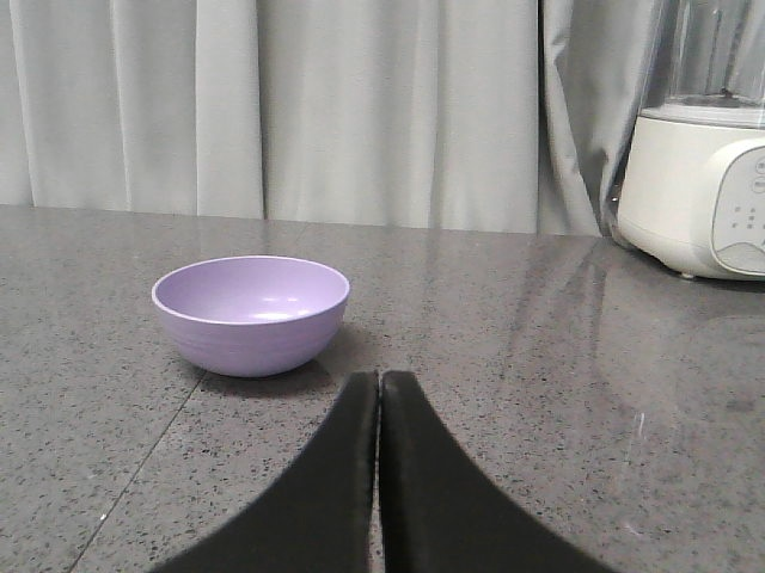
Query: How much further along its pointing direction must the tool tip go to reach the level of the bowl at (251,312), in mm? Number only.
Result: 323
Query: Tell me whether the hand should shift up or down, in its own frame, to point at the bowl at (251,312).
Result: down
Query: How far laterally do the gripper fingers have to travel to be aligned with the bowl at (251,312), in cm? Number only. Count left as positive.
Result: +9.9
